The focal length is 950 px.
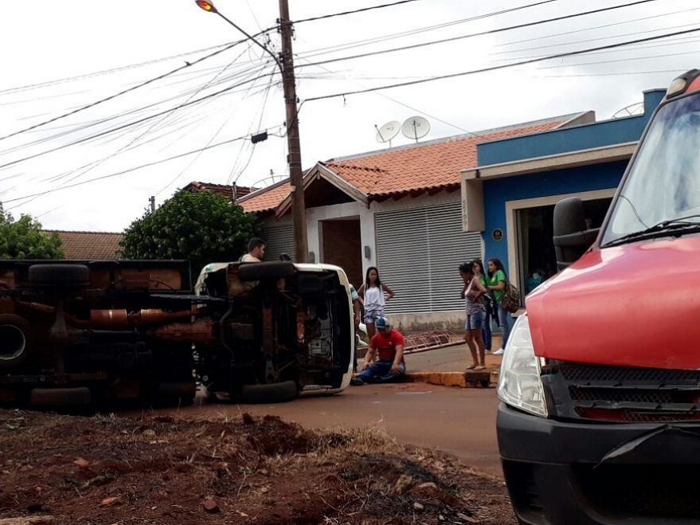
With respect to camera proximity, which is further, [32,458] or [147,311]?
[147,311]

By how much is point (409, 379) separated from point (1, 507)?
31.3ft

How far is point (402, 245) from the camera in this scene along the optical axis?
22299 millimetres

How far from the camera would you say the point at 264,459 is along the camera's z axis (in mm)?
5865

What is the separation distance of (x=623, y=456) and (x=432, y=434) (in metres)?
5.42

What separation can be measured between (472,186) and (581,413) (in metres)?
16.2

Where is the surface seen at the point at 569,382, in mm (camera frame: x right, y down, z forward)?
(732, 400, 3187)

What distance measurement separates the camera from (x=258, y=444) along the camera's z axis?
20.4 feet

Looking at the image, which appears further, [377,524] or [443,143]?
[443,143]

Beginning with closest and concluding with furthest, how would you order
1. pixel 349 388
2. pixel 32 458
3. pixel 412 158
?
1. pixel 32 458
2. pixel 349 388
3. pixel 412 158

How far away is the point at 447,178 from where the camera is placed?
21280mm

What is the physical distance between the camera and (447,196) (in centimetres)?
2134

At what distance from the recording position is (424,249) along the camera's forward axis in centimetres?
2188

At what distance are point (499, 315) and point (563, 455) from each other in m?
11.9

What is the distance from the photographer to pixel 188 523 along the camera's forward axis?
454cm

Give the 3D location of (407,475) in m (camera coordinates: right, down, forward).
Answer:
(0.32, 1.18, 5.30)

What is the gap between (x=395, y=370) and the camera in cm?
1360

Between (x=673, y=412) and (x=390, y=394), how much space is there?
30.6 feet

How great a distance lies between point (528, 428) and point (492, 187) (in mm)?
16200

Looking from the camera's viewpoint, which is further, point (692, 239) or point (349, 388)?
point (349, 388)

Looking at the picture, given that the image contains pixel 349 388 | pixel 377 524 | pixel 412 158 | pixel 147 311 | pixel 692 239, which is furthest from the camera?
pixel 412 158

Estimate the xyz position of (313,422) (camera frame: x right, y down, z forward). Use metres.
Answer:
(-0.35, 1.52, 9.04)

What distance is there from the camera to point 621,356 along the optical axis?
3070 millimetres
